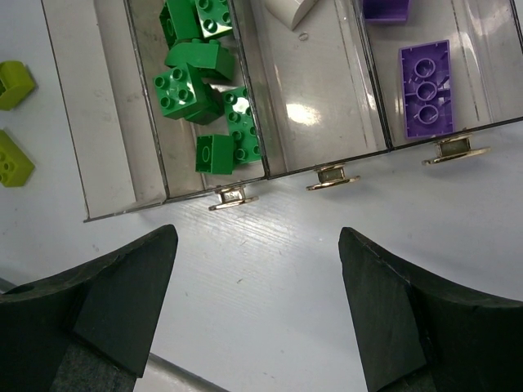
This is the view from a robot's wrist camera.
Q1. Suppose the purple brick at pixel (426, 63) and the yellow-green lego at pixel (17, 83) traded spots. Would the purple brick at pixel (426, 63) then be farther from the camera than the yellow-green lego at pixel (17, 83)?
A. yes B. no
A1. A

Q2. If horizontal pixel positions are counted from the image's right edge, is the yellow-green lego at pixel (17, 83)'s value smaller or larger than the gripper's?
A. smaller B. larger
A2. B

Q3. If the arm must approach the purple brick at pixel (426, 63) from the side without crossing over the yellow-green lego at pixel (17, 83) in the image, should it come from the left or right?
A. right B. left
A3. A

